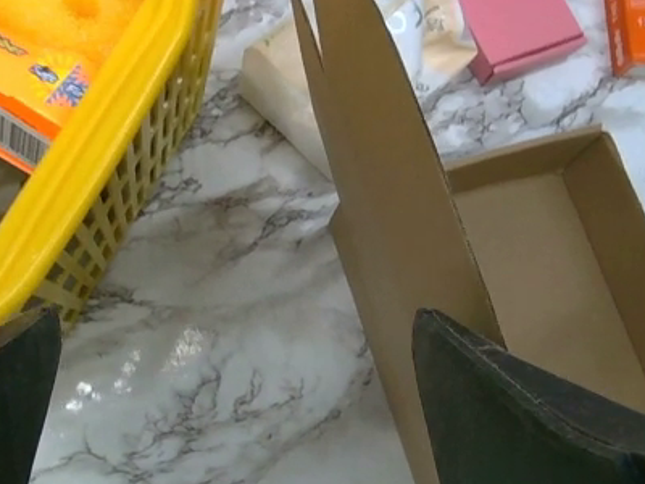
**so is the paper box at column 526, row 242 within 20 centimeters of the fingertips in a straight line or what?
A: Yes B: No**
B

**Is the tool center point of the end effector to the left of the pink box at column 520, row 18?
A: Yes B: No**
A

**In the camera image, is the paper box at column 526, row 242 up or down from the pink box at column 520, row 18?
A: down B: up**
A

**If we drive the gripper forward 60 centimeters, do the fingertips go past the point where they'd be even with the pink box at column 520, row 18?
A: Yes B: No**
A

